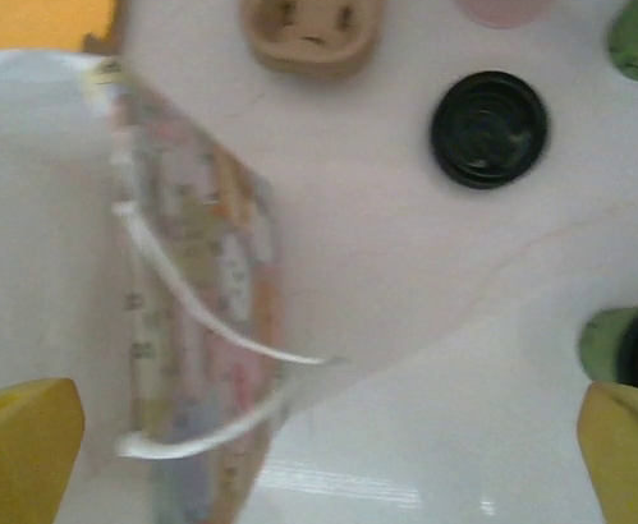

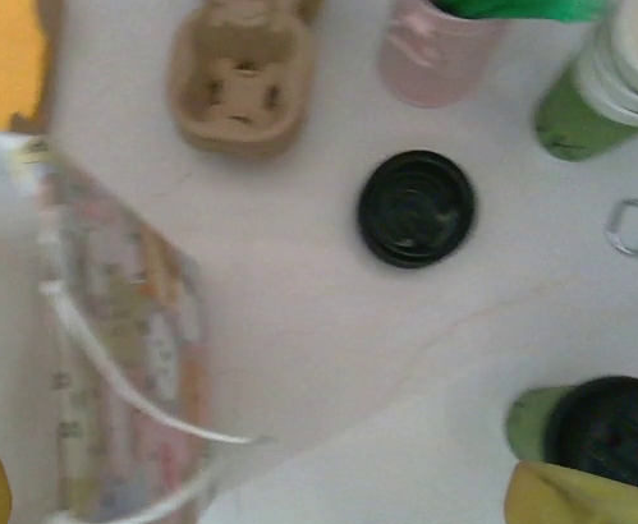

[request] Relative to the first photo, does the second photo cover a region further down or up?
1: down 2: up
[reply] 2
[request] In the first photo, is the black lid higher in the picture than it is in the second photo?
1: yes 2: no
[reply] 1
